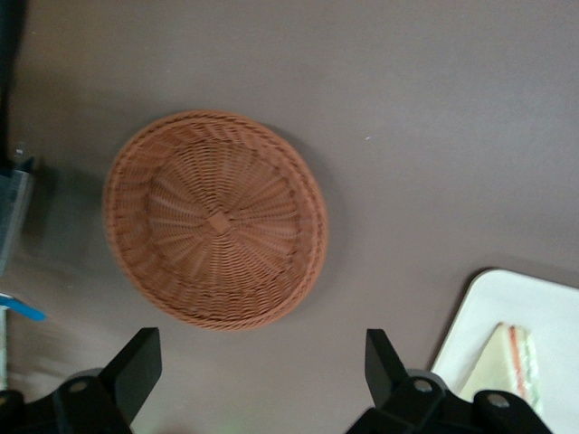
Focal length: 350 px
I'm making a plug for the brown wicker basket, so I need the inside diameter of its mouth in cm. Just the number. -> 27
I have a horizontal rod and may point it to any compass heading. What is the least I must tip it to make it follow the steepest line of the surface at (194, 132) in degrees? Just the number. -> 60
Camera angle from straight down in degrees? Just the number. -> 18
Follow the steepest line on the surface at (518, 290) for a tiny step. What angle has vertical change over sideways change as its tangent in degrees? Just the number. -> 1
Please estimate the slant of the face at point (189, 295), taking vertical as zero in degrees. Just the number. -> 38
